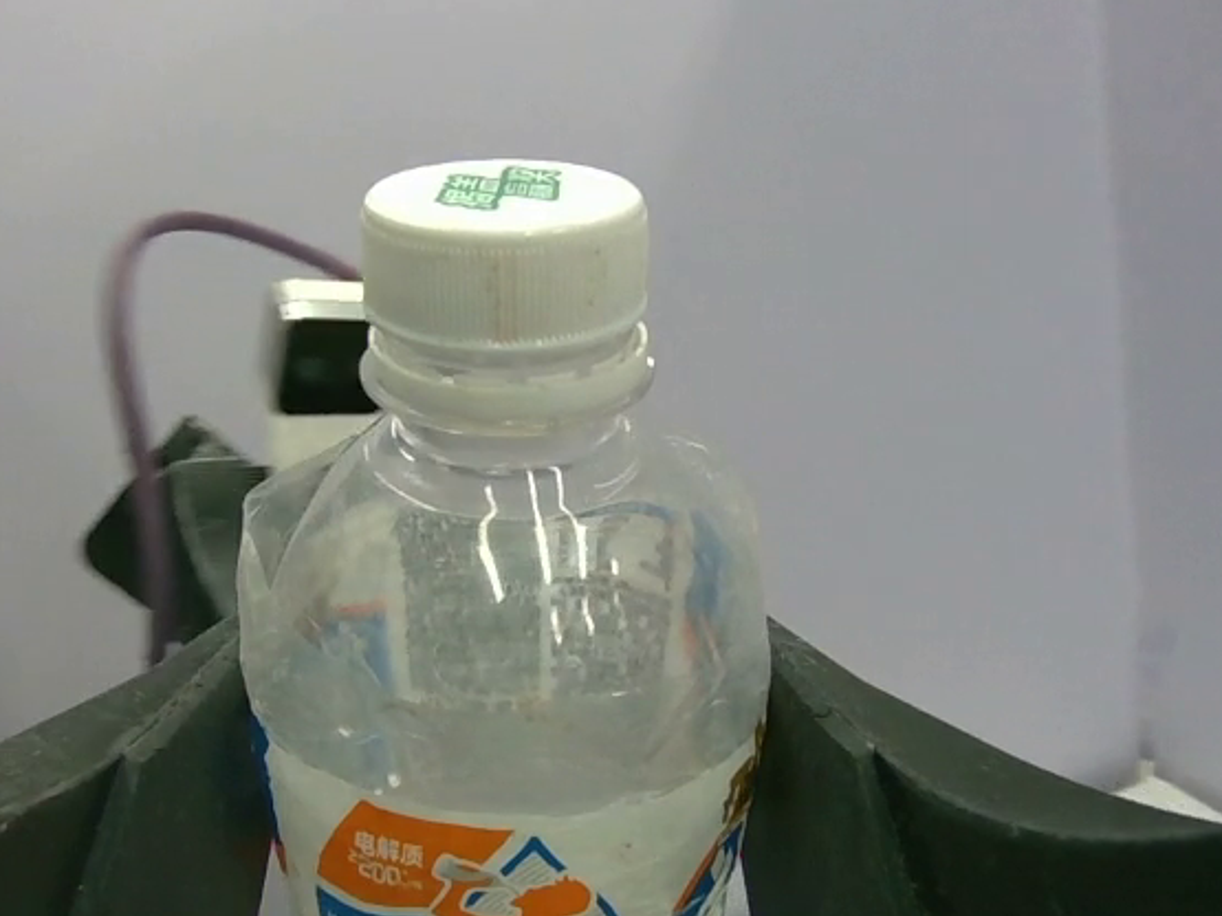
What would you say the width of the white cap @ (503, 241) is? A rough figure will do. Don't use digits. -> three centimetres
what's the real distance the white cap @ (503, 241) to the bottle @ (503, 604)
A rough figure will do. Don't use digits. -> four centimetres
